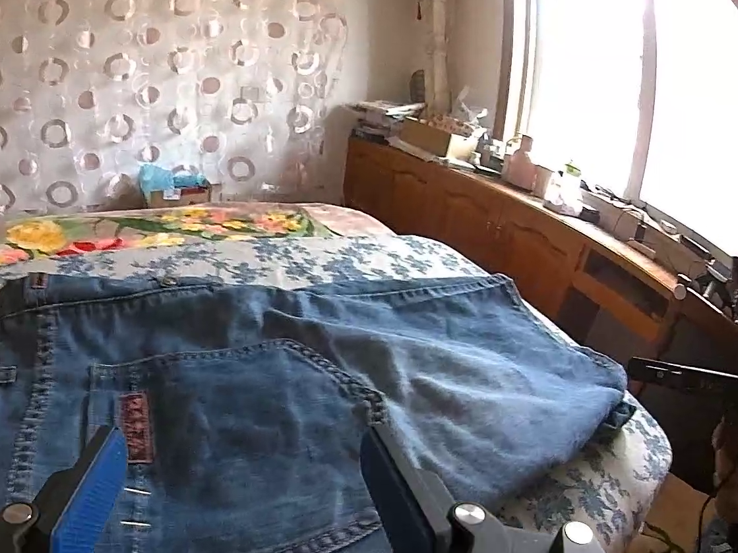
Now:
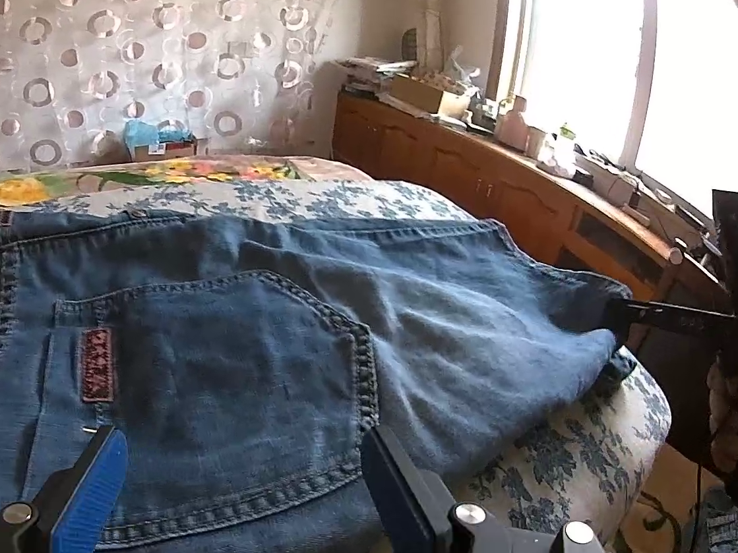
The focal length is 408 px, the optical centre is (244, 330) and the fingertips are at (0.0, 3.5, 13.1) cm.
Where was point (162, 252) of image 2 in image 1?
[191, 319]
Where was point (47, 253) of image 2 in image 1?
[82, 317]
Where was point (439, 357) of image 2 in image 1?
[447, 420]
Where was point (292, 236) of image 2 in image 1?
[312, 303]
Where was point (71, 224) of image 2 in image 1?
[105, 290]
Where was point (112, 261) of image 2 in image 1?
[144, 327]
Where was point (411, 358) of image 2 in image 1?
[422, 421]
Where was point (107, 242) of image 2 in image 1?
[139, 309]
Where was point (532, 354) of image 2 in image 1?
[533, 415]
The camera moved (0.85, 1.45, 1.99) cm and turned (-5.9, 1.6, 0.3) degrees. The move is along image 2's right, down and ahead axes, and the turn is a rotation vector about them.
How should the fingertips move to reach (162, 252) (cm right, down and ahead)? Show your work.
Match in image 1: (191, 319)
Lens distortion: too large to triangulate
Estimated depth ≈ 24.6 cm
Right of the camera ≈ -5.1 cm
Down from the camera ≈ -4.9 cm
Offset = (right, down, depth) - fingertips = (-5.1, -4.9, 24.6) - (0.0, 3.5, 13.1) = (-5.1, -8.4, 11.5) cm
Would closing now pinch that exact spot? no
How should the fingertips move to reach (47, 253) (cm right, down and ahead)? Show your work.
Match in image 1: (82, 317)
Lens distortion: too large to triangulate
Estimated depth ≈ 23.3 cm
Right of the camera ≈ -12.4 cm
Down from the camera ≈ -4.9 cm
Offset = (right, down, depth) - fingertips = (-12.4, -4.9, 23.3) - (0.0, 3.5, 13.1) = (-12.4, -8.4, 10.2) cm
Would closing now pinch that exact spot? no
